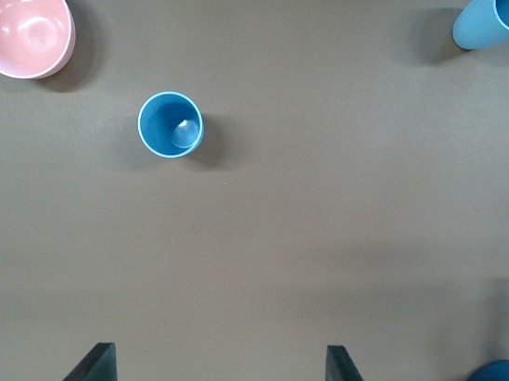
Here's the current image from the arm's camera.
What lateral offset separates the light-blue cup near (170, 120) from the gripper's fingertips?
9.8 centimetres to the left

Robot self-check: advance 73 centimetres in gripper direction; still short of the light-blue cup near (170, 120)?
Nope

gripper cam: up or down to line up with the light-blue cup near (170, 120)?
Up

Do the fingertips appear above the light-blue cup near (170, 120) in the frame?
Nope

